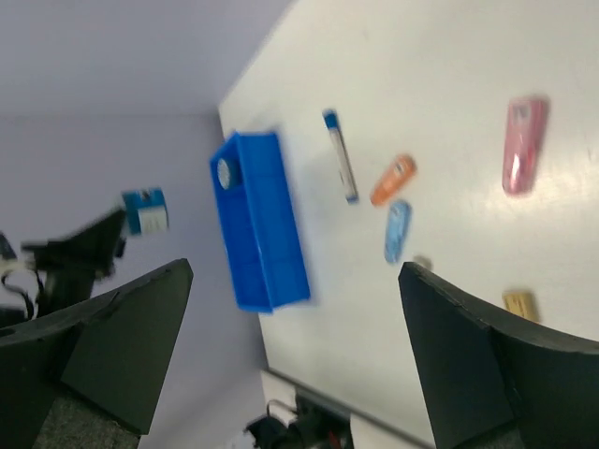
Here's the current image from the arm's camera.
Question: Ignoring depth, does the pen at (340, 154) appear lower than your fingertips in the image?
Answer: No.

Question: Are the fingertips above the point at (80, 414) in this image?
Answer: Yes.

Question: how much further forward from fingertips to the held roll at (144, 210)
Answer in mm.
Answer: 246

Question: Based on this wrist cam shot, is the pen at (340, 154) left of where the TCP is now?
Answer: No.

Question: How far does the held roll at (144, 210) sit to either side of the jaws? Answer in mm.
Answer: left by 215

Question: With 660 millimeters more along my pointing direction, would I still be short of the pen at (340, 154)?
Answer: No.

